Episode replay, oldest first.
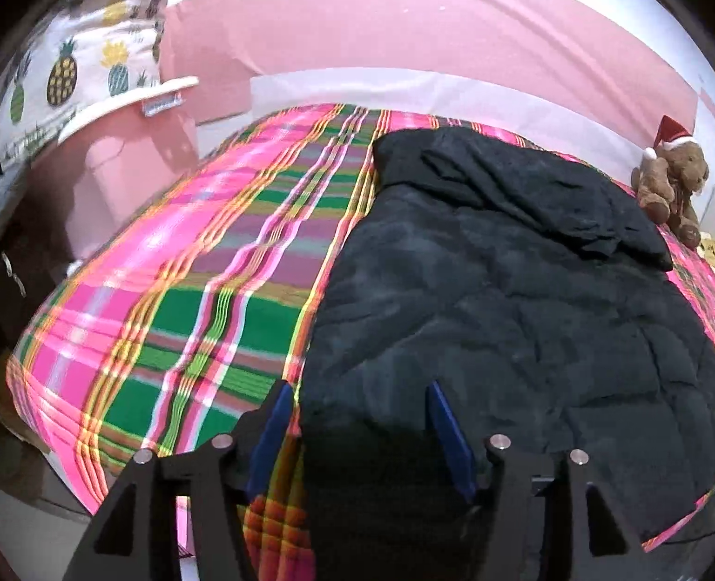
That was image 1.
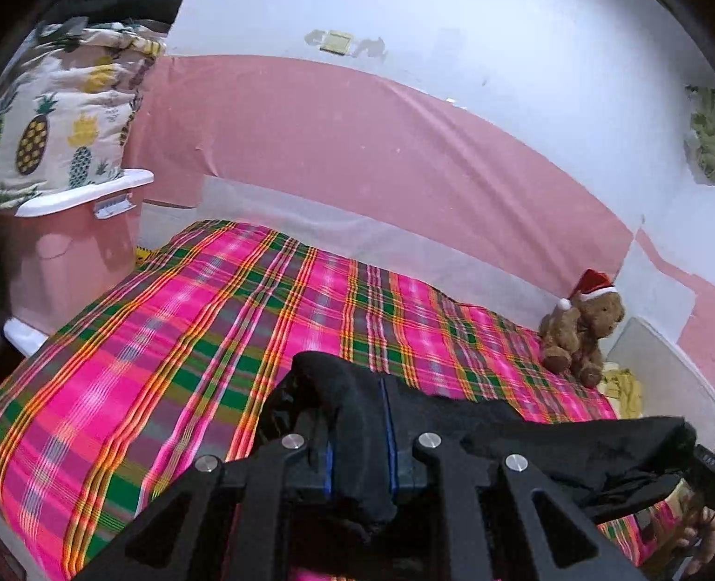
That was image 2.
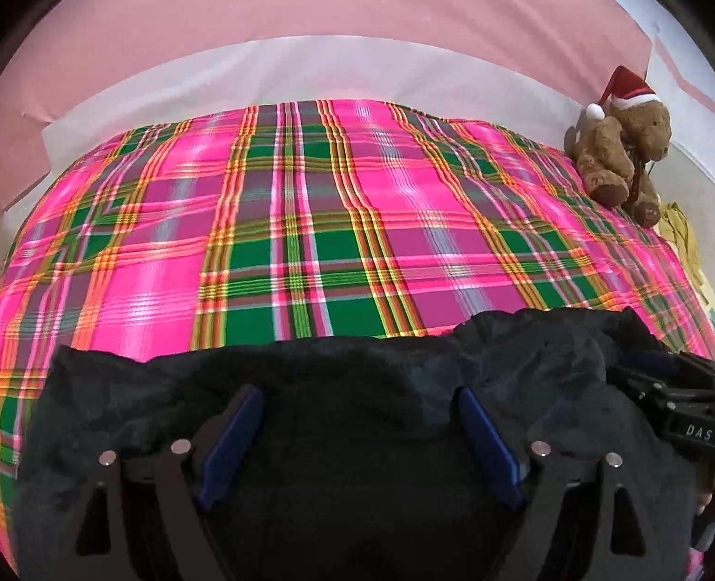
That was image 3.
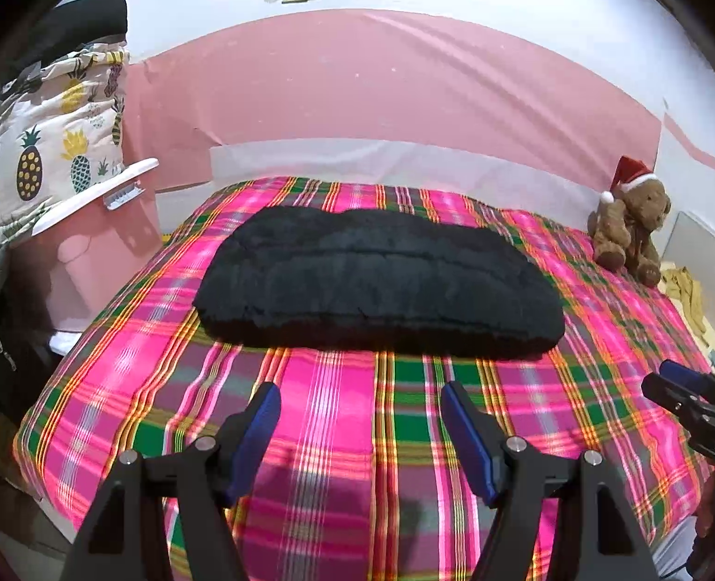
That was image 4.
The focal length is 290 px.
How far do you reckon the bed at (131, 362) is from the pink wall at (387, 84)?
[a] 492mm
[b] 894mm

[b]

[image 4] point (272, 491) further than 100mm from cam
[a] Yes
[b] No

[a]

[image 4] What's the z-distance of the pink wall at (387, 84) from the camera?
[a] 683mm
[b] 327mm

[a]

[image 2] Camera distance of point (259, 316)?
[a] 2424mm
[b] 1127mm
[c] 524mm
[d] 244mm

[c]

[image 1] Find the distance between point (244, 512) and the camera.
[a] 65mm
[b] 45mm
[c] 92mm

[c]

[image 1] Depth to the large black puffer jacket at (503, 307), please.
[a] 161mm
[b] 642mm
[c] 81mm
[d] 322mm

[a]

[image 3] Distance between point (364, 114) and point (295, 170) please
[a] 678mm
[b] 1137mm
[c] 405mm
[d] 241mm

[d]

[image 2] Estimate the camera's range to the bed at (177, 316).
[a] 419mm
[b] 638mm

[a]

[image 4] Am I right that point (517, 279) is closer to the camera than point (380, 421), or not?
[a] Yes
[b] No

[b]

